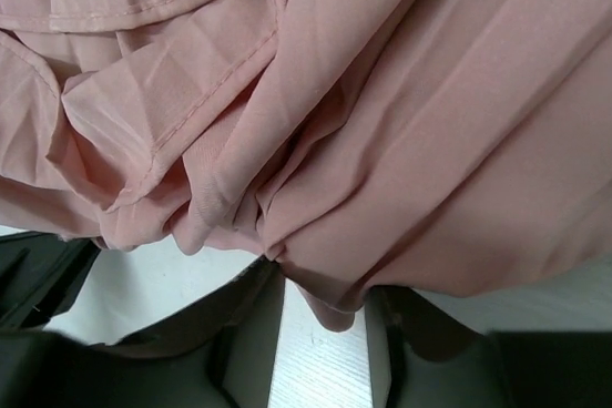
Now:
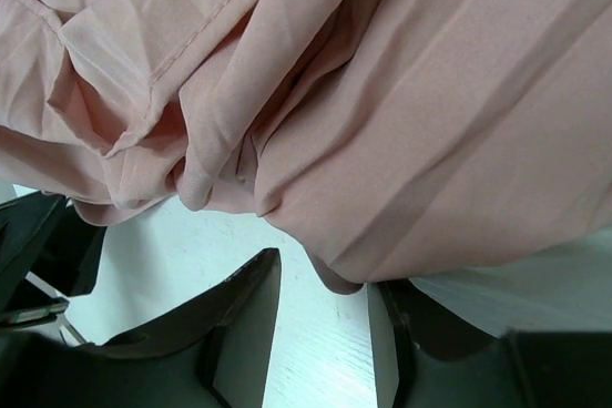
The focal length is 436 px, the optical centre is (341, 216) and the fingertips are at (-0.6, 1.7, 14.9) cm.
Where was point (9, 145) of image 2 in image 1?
[1, 190]
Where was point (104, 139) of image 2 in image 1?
[100, 187]
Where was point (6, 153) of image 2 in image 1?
out of view
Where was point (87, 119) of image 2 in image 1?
[82, 168]
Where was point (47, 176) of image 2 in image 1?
[37, 217]
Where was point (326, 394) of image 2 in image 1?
out of view
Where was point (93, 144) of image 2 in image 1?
[92, 198]
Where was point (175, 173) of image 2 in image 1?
[172, 219]
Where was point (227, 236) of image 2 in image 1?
[207, 264]
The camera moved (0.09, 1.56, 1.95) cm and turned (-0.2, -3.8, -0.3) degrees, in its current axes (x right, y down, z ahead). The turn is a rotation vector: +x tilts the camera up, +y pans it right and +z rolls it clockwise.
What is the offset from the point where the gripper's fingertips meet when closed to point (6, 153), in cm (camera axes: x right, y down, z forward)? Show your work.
Match in image 1: out of view, so can't triangulate
Depth by eye ≈ 18.7 cm
Right of the camera ≈ -14.6 cm
Down from the camera ≈ -2.7 cm
Offset = (right, down, depth) - fingertips = (-14.6, -2.7, 18.7) - (-0.6, 1.7, 14.9) = (-14.0, -4.4, 3.8) cm
Would the fingertips close on that exact spot? no
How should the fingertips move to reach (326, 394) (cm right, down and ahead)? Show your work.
Match in image 1: out of view, so can't triangulate
Depth by eye ≈ 20.4 cm
Right of the camera = (x - centre x) · depth / focal length = (326 - 341) · 20.4 / 436 = -0.7 cm
Down from the camera = (y - centre y) · depth / focal length = (394 - 216) · 20.4 / 436 = 8.3 cm
Offset = (right, down, depth) - fingertips = (-0.7, 8.3, 20.4) - (-0.6, 1.7, 14.9) = (-0.1, 6.6, 5.5) cm
Would the fingertips close on that exact spot? no
